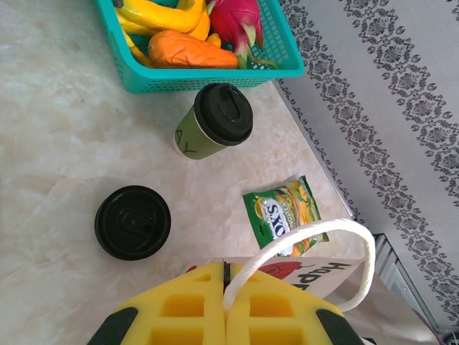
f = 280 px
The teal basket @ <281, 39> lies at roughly 54.4 centimetres from the camera.
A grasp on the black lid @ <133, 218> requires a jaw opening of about 9.0 centimetres.
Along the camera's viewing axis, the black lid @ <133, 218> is 35.6 centimetres out.
